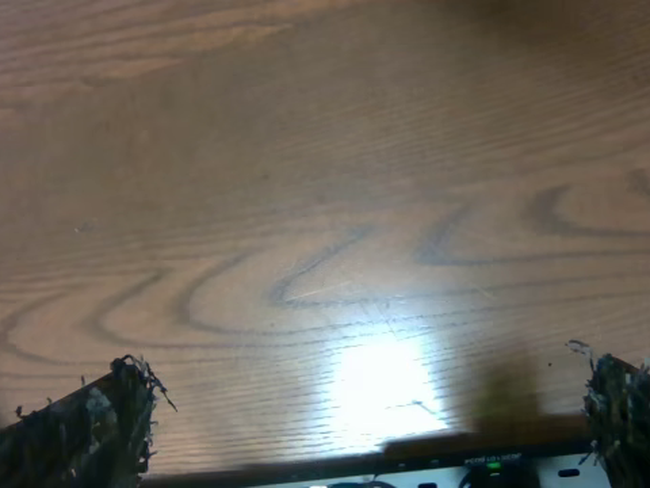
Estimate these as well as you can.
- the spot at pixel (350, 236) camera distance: 0.38 m.
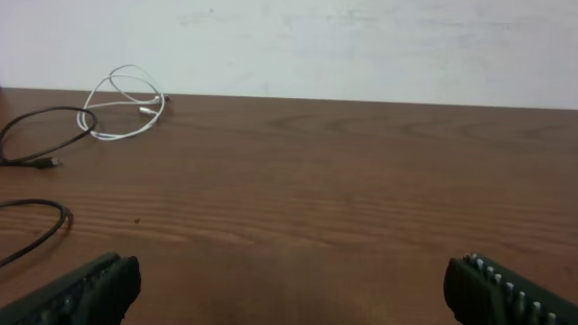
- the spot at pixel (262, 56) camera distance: 0.58 m.
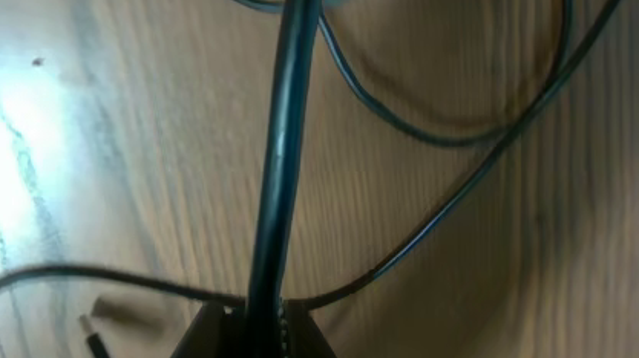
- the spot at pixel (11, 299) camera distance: 0.23 m.
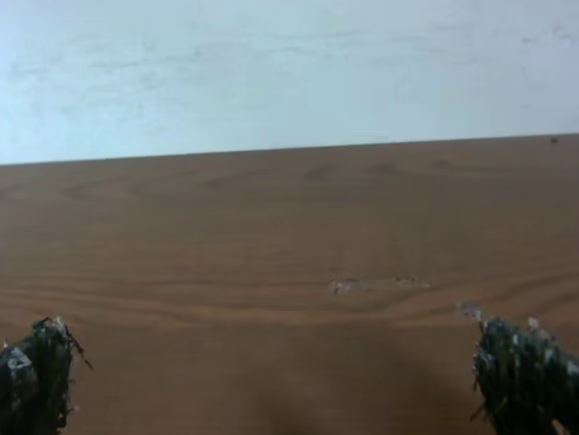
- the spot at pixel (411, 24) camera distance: 0.51 m.
